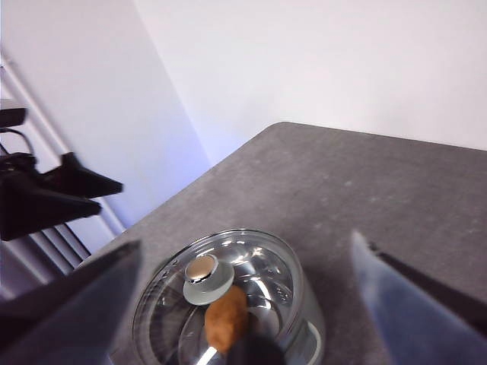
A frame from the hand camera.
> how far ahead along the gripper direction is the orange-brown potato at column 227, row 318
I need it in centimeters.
24.8 centimeters.
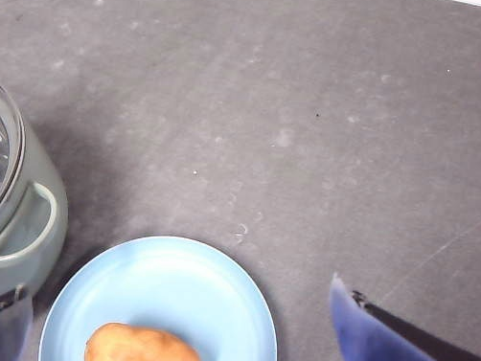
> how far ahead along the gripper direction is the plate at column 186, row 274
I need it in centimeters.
24.9 centimeters.
